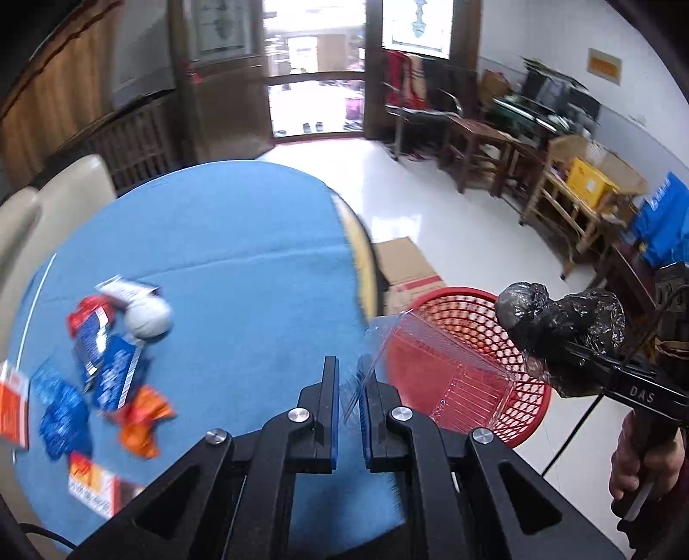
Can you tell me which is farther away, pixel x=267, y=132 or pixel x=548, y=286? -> pixel x=267, y=132
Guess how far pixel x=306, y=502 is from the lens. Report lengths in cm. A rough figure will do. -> 17
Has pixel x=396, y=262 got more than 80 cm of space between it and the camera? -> no
